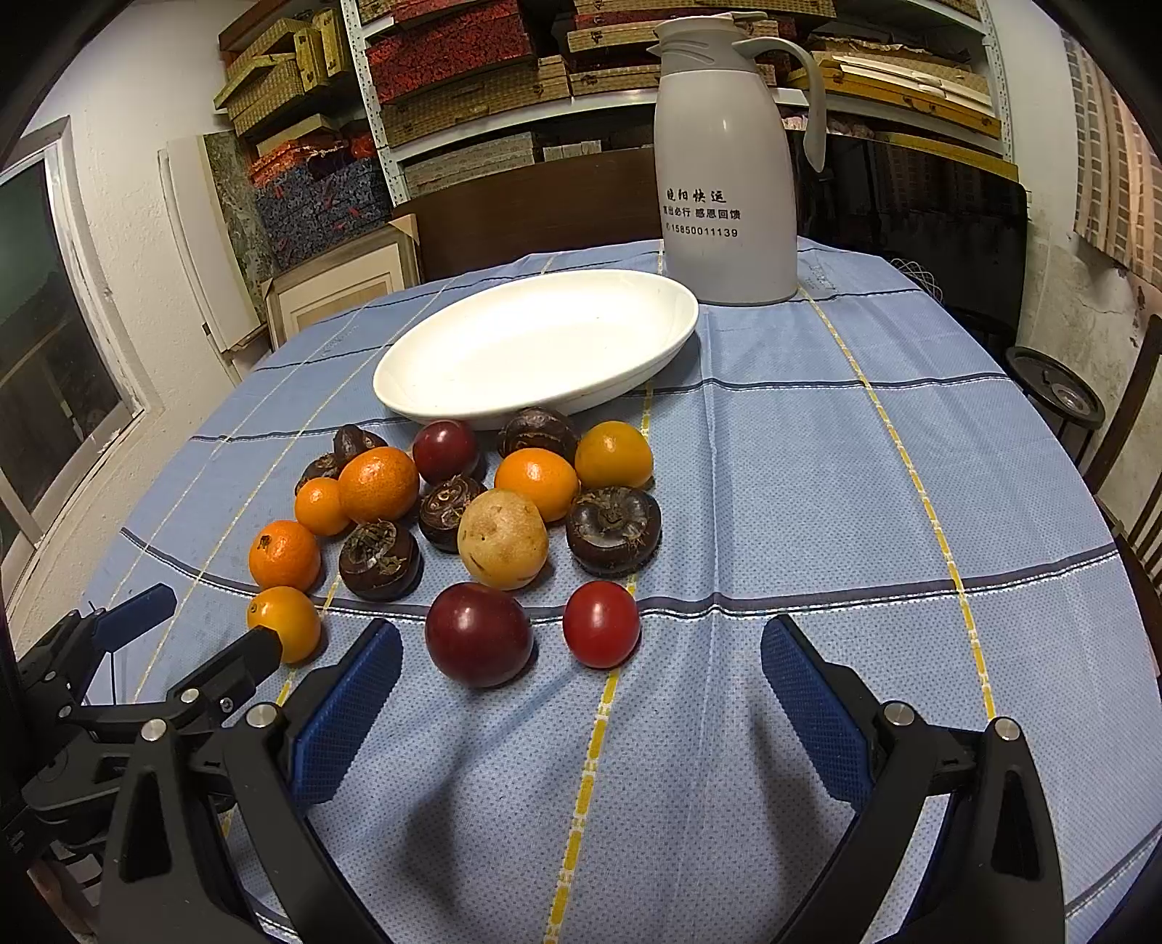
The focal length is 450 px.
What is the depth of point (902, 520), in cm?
17.7
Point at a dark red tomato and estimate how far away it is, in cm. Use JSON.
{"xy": [603, 627], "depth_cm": 15.0}
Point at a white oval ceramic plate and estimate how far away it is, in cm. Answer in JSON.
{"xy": [566, 342], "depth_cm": 35.2}
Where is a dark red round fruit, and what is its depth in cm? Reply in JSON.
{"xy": [478, 634], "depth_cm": 14.5}
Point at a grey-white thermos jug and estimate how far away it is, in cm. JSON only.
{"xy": [720, 139], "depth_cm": 27.7}
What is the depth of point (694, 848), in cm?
10.5
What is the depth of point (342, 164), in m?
1.021
